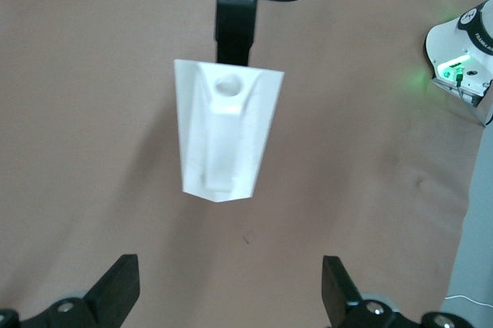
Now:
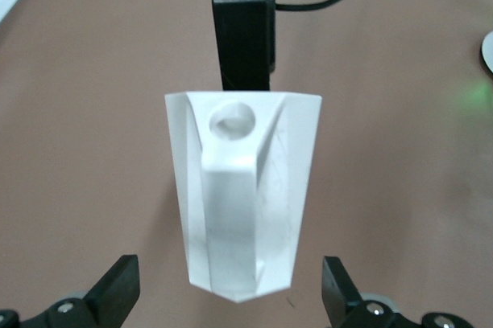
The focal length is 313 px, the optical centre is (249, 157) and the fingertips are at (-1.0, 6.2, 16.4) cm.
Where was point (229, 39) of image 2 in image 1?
[226, 27]
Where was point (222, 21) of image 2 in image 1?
[222, 14]
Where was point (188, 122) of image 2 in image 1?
[196, 82]
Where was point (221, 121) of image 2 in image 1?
[219, 84]
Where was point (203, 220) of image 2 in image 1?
[200, 147]
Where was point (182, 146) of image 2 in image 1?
[188, 98]
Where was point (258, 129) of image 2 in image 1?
[243, 91]
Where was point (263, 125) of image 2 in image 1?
[246, 89]
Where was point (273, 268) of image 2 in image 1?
[242, 183]
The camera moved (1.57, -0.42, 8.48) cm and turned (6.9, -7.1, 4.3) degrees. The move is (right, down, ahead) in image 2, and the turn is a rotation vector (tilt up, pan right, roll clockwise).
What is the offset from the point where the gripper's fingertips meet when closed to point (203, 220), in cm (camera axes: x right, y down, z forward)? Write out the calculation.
Match in image 1: (200, 147)
Lens distortion: small
Without the rotation = (200, 147) rotated by (-6.9, 7.1, -4.3) degrees = (240, 187)
Shift in x = 240 − 203 = 37 px
Pixels from centre = 240 − 249 = -9 px
Depth = (focal length × move right − pixels from centre × move ahead) / shift = (313 × 1.57 − (-9) × 8.48) / 37 = (491.41 − (-76.32)) / 37 = 567.73 / 37 = 15.3 cm
Right of the camera = (x − centre x) × depth / focal length = (203 − 249) × 15.3 / 313 = -2.2 cm
Down from the camera = (y − centre y) × depth / focal length = (220 − 157) × 15.3 / 313 = 3.1 cm
From the fingertips = (right, down, depth) − fingertips = (-2.2, 3.1, 15.3) − (-1.0, 6.2, 16.4) = (-1.2, -3.1, -1.1) cm
Between the fingers? no
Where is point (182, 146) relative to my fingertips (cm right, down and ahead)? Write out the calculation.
Match in image 1: (188, 98)
Lens distortion: small
Without the rotation = (188, 98) rotated by (-6.9, 7.1, -4.3) degrees = (225, 140)
Shift in x = 225 − 182 = 43 px
Pixels from centre = 225 − 249 = -24 px
Depth = (focal length × move right − pixels from centre × move ahead) / shift = (313 × 1.57 − (-24) × 8.48) / 43 = (491.41 − (-203.52)) / 43 = 694.93 / 43 = 16.2 cm
Right of the camera = (x − centre x) × depth / focal length = (182 − 249) × 16.2 / 313 = -3.5 cm
Down from the camera = (y − centre y) × depth / focal length = (146 − 157) × 16.2 / 313 = -0.6 cm
From the fingertips = (right, down, depth) − fingertips = (-3.5, -0.6, 16.2) − (-1.0, 6.2, 16.4) = (-2.5, -6.8, -0.2) cm
Between the fingers? no
